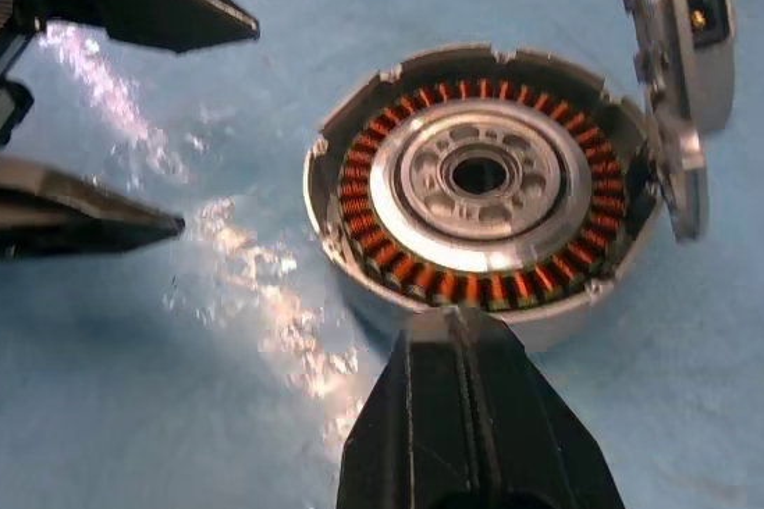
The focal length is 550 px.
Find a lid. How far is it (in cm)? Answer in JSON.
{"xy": [679, 2], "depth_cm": 9.9}
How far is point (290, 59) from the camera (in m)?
0.239
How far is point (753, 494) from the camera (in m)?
0.140
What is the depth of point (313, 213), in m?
0.152
